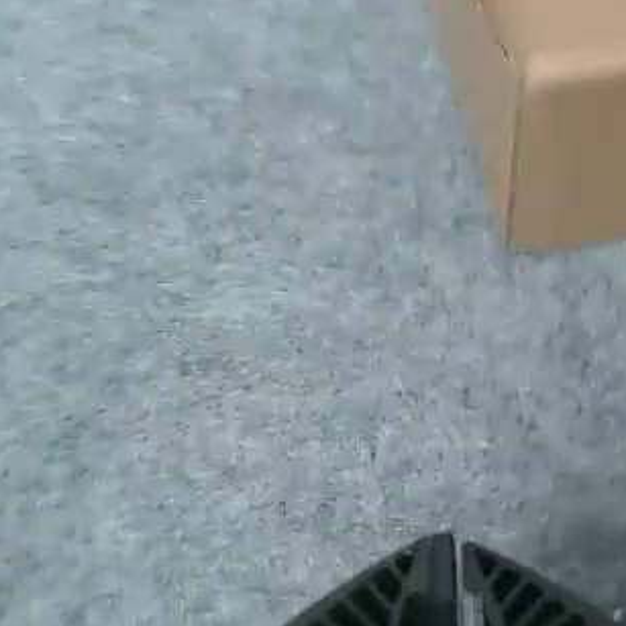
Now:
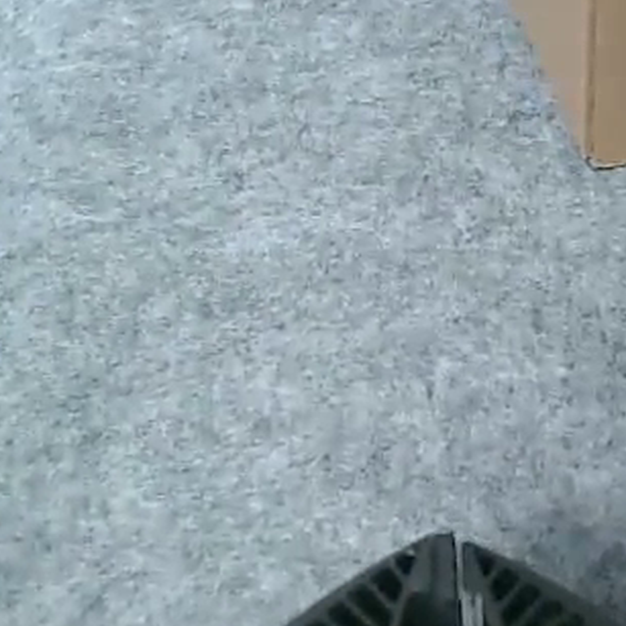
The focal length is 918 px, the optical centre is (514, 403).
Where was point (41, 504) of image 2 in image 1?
[31, 529]
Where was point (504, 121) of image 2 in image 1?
[450, 223]
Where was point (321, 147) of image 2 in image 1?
[291, 231]
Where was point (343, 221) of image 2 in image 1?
[308, 298]
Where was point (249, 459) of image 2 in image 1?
[216, 501]
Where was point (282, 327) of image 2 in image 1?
[249, 387]
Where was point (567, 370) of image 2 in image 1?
[488, 443]
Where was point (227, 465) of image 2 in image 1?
[196, 505]
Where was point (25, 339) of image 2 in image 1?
[22, 382]
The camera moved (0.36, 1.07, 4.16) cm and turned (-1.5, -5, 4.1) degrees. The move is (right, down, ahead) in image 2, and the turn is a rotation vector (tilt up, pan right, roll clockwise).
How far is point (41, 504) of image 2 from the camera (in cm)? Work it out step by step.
In image 1: (31, 529)
Lens distortion: small
With the camera's turn undone = (31, 529) rotated by (1.5, 5, -4.1) degrees = (139, 530)
Shift in x = 139 − 41 = 98 px
Pixels from centre = 139 − 514 = -375 px
Depth = (focal length × move right − pixels from centre × move ahead) ÷ shift = (918 × 0.36 − (-375) × 4.16) ÷ 98 = (330.48 − (-1560)) ÷ 98 = 1890.48 ÷ 98 = 19.3 cm
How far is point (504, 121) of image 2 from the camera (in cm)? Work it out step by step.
In image 1: (450, 223)
Lens distortion: small
With the camera's turn undone = (450, 223) rotated by (1.5, 5, -4.1) degrees = (516, 201)
Shift in y = 201 − 121 = 80 px
Pixels from centre = 201 − 403 = -202 px
Depth = (focal length × move down − pixels from centre × move ahead) ÷ shift = (918 × 1.07 − (-202) × 4.16) ÷ 80 = (982.26 − (-840.32)) ÷ 80 = 1822.58 ÷ 80 = 22.8 cm
